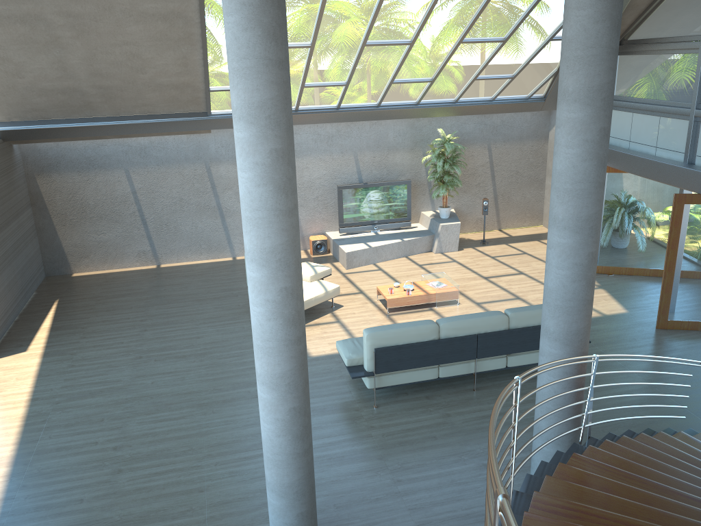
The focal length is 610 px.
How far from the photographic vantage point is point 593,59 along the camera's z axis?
412cm

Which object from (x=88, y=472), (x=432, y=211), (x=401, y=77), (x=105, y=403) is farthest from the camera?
(x=432, y=211)

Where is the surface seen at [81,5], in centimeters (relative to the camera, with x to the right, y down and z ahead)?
(-321, -308, 724)

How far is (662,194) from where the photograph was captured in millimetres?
10330

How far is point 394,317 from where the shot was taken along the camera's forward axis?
9437 mm

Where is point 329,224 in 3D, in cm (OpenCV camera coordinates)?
(-45, -83, 1296)

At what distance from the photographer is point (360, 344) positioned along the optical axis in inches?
286

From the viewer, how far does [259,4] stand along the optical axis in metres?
3.51

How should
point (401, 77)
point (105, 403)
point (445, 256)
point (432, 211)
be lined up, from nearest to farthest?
1. point (105, 403)
2. point (401, 77)
3. point (445, 256)
4. point (432, 211)

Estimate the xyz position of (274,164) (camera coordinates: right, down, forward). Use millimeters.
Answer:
(-478, -620, 3805)

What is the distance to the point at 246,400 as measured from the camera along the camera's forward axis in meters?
7.25

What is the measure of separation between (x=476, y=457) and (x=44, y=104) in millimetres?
8224

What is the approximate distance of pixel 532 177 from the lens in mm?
13785

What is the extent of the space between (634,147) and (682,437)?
560 centimetres

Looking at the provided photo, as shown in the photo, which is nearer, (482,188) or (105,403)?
(105,403)

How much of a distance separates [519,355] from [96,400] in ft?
16.9

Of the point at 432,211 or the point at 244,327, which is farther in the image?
the point at 432,211

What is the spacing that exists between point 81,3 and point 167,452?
5.29 meters

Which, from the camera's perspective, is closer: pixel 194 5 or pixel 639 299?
pixel 194 5

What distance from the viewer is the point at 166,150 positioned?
38.5 ft

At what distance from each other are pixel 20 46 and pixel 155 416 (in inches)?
200

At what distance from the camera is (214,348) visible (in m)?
8.59

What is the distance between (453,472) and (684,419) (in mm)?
2734
